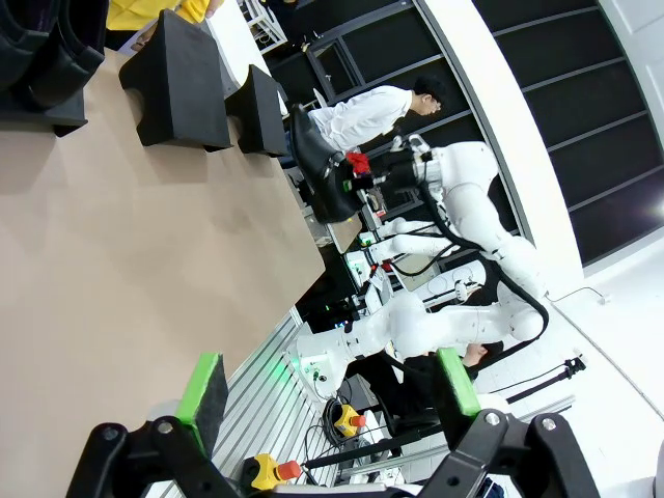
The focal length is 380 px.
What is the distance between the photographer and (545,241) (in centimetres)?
370.6

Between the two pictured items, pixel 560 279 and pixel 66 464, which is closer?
pixel 66 464

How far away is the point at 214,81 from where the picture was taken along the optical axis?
2.208 ft

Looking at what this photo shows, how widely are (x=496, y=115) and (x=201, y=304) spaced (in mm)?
3915

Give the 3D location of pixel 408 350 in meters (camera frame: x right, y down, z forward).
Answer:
(0.205, 0.254, 0.968)

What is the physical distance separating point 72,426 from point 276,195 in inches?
34.39

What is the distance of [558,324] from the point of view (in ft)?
10.608

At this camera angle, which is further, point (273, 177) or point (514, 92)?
point (514, 92)

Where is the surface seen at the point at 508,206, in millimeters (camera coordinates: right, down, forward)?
(2001, -539, 3906)

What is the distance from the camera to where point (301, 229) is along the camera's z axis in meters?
1.158

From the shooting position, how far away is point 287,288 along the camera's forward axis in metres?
0.879

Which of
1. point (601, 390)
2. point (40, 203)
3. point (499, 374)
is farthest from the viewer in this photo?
point (499, 374)

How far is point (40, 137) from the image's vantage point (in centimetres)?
33.3

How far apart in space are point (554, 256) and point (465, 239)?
3.655 meters

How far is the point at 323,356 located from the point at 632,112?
14.952ft

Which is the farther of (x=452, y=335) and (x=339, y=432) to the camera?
(x=339, y=432)

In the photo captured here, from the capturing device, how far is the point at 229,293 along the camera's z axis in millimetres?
632

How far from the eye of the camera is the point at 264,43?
3890mm

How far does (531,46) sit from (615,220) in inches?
87.15

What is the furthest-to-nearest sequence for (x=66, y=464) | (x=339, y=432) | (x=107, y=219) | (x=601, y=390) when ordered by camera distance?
(x=601, y=390) → (x=339, y=432) → (x=107, y=219) → (x=66, y=464)

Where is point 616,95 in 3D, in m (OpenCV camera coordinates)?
(3.285, -1.828, 3.156)

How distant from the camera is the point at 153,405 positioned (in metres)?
0.368

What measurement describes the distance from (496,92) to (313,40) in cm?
223.6
